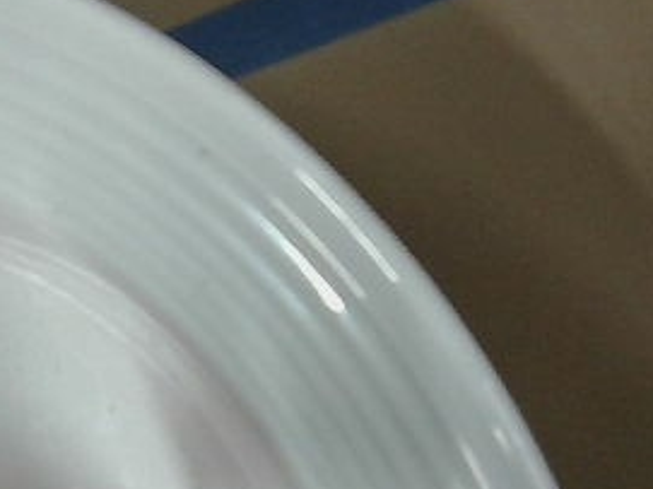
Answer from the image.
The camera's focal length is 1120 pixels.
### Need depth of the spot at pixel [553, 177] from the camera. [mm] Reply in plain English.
Its depth is about 146mm.

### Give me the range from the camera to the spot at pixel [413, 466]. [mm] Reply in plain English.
Roughly 125mm from the viewpoint.

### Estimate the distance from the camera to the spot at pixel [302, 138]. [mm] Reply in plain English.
It's 156mm away.

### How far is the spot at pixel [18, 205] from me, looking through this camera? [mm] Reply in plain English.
140mm.

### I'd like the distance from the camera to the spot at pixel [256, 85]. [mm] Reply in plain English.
Close to 156mm.

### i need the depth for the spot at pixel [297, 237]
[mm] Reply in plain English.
It's roughly 122mm from the lens.

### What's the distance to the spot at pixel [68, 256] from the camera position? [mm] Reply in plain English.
It's roughly 143mm from the lens.

